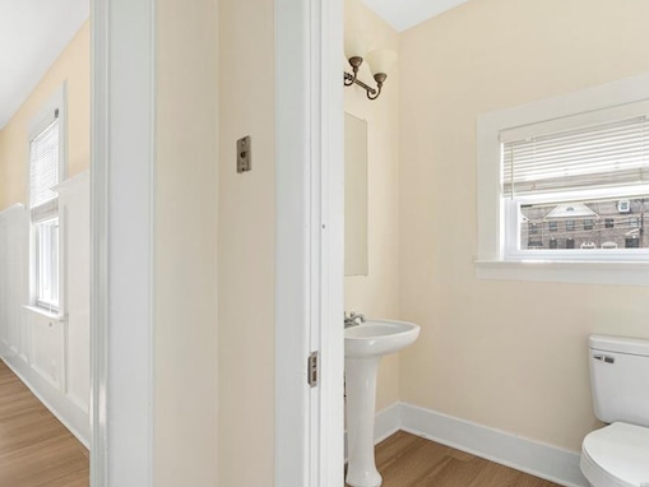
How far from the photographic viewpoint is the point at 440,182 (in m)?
2.46

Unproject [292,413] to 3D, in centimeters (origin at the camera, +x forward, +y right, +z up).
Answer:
(104, -9, -46)

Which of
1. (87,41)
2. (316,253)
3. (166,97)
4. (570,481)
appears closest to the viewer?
(316,253)

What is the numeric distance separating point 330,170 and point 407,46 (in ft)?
6.54

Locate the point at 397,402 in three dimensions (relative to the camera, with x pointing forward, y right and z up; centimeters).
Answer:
(256, 47, -104)

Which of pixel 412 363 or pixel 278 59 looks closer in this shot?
pixel 278 59

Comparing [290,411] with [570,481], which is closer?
[290,411]

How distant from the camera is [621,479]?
1.36 meters

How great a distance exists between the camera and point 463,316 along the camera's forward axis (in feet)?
7.74

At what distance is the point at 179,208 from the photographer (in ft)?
4.21

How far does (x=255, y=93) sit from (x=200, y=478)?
4.21 feet

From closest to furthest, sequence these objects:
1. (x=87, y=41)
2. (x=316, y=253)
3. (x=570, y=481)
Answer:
(x=316, y=253), (x=570, y=481), (x=87, y=41)

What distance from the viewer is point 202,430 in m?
1.32

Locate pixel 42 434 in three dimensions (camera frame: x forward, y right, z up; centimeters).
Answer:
(253, -187, -127)

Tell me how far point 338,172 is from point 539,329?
1630 mm

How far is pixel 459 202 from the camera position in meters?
2.39

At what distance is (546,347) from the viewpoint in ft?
6.82

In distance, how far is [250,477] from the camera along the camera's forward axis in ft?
3.95

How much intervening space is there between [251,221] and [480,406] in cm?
185

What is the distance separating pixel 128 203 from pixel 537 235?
2039mm

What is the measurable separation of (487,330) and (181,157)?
1891mm

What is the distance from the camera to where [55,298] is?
10.6 ft

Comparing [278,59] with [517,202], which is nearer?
[278,59]
